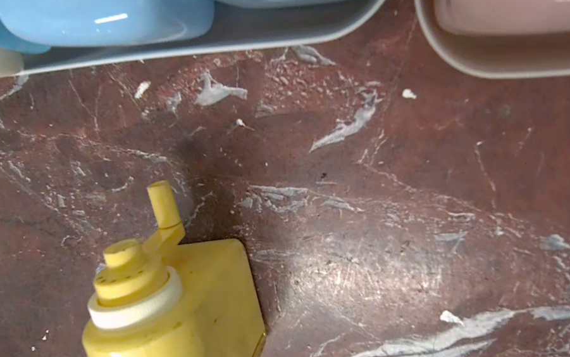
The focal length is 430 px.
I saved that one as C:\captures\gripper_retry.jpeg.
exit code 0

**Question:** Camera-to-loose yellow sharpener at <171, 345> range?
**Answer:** approx. 15 centimetres

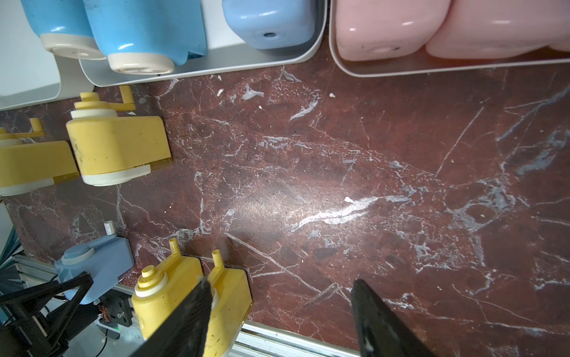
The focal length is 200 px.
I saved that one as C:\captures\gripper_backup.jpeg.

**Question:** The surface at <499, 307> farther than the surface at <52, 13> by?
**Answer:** approx. 4 centimetres

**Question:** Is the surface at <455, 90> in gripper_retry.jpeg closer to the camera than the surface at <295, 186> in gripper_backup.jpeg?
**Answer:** yes

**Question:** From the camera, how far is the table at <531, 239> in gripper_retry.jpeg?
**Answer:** approx. 19 centimetres

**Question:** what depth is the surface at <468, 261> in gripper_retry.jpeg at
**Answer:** approx. 19 centimetres

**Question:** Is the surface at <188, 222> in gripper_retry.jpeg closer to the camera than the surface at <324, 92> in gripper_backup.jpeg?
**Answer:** no

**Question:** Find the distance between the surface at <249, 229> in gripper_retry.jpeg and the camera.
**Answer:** approx. 22 centimetres

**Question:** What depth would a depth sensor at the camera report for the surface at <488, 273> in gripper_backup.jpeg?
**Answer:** approx. 19 centimetres

